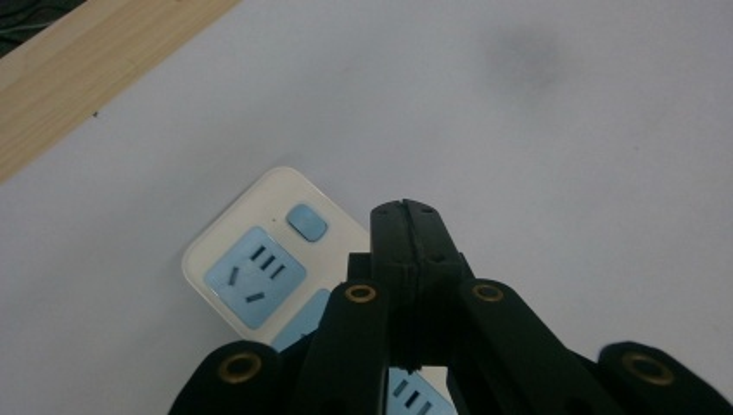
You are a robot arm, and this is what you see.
Point (x=260, y=303) closer than point (x=503, y=108)? True or false? true
What is the Euclidean distance between point (x=44, y=172) and point (x=267, y=108)? 12.8 centimetres
Could you estimate how far point (x=44, y=172) is from the camera? 20.8 centimetres
